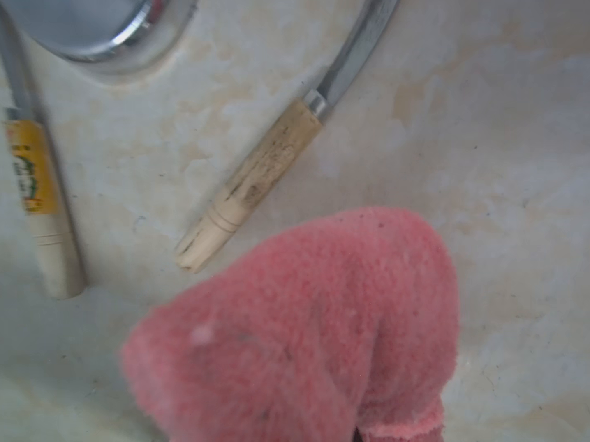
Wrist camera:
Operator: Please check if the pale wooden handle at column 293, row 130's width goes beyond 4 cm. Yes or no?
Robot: no
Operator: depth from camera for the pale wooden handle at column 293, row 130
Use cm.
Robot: 15.5 cm from the camera.
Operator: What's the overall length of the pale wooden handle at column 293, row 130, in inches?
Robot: About 5.1 in, I think.
